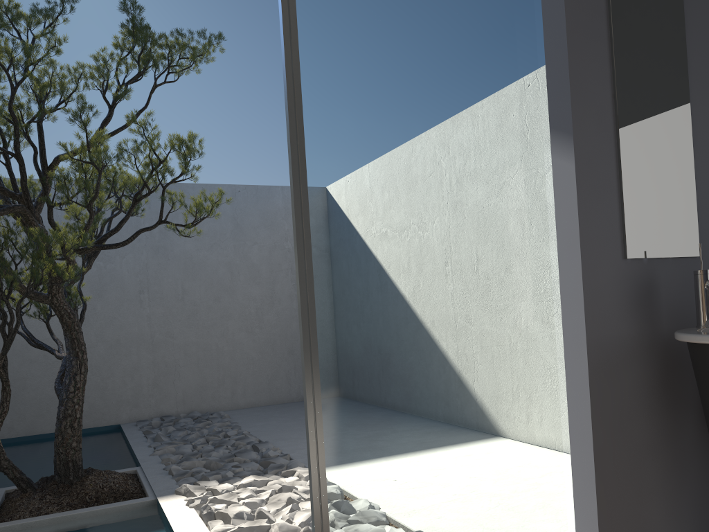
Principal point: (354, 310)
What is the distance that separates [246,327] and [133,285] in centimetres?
141

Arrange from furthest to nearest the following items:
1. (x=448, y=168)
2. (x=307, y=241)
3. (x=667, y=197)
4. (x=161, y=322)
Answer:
(x=161, y=322) → (x=667, y=197) → (x=448, y=168) → (x=307, y=241)

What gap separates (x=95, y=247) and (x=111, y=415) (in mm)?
3832

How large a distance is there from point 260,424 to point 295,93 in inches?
199

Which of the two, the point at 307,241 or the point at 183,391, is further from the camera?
the point at 183,391

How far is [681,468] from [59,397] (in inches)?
143

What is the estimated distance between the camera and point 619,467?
1.96 m

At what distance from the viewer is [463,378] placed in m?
1.86

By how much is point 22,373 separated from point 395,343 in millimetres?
6027

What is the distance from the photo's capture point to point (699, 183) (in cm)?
216

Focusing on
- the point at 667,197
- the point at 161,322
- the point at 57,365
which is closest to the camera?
the point at 667,197

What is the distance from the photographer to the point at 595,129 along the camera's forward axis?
6.42ft

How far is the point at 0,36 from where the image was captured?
3.21 meters

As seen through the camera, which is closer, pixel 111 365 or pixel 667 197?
pixel 667 197

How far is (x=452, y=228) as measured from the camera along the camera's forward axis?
186cm

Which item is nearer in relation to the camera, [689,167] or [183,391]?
[689,167]

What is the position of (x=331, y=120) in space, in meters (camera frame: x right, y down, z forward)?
(-0.06, -0.53, 1.70)

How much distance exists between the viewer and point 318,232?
1.67 meters

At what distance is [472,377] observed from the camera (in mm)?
1872

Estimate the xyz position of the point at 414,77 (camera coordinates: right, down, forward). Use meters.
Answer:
(0.18, -0.69, 1.82)

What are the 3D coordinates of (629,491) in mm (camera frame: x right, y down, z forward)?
(887, 583, 1975)

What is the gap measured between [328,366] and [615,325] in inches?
37.9

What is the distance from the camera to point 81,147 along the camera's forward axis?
3.23 meters
